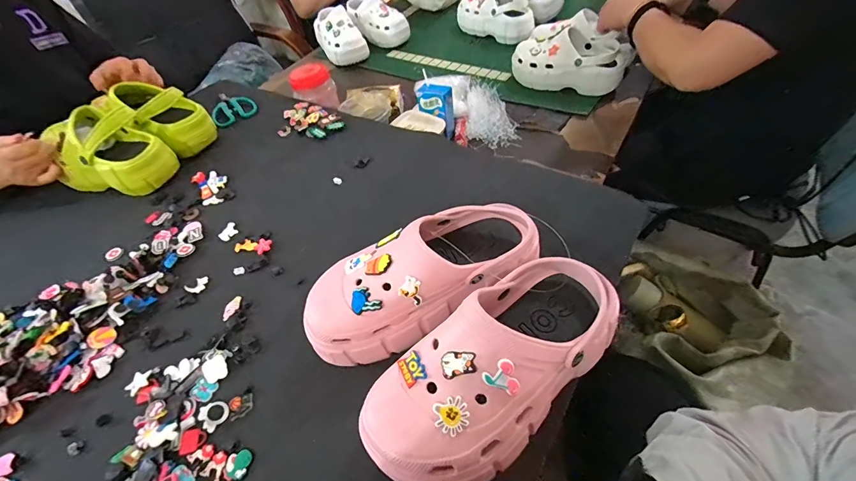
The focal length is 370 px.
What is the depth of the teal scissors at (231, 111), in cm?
79.2
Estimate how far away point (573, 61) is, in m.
0.811
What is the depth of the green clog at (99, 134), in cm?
63.2
